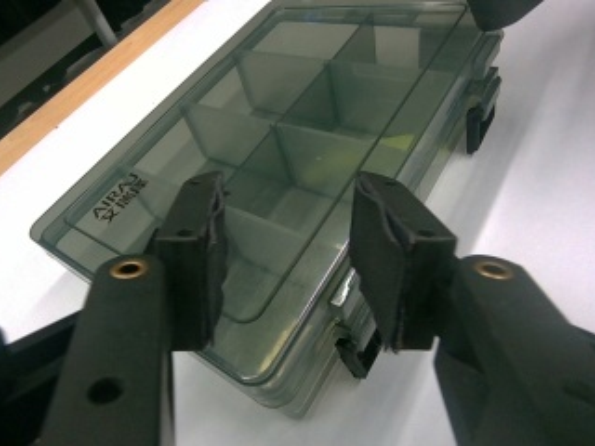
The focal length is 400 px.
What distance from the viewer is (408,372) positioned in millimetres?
145

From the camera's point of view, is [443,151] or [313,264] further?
[443,151]

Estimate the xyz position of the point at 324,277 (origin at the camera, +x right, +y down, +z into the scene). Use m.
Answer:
(0.007, 0.016, 0.116)

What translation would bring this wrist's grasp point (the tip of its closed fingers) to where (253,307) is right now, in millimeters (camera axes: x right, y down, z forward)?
(-13, 18, 2)

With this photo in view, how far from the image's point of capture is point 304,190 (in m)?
0.205

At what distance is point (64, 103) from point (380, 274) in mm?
397

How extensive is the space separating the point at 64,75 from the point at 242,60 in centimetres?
207.4

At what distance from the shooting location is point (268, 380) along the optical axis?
4.03 inches

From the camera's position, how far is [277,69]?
0.223 m

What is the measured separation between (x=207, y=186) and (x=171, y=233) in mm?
24

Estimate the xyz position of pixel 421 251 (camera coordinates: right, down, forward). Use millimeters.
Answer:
(23, 5, 79)

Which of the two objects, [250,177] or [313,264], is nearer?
[313,264]

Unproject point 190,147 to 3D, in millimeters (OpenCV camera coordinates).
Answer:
(-61, -43, 224)

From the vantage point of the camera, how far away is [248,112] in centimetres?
25.5

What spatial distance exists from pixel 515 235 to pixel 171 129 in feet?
0.551

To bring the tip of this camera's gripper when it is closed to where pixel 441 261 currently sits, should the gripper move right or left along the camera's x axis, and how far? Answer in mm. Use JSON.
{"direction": "right", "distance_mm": 27}

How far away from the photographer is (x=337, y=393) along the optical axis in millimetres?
145

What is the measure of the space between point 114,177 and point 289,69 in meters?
0.108

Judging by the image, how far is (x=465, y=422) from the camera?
67mm

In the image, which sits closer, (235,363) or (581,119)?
(235,363)

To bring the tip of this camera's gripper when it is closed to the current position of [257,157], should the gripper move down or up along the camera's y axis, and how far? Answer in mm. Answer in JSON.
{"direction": "up", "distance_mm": 35}

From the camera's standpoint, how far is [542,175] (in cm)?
18.6

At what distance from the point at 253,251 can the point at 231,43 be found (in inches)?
5.39

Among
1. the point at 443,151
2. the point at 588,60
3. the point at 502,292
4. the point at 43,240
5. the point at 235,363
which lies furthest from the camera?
the point at 588,60

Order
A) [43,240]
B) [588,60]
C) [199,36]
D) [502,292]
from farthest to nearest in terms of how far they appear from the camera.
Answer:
1. [199,36]
2. [588,60]
3. [43,240]
4. [502,292]

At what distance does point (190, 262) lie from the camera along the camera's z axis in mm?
78

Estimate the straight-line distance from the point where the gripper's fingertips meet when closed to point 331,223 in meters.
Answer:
0.019
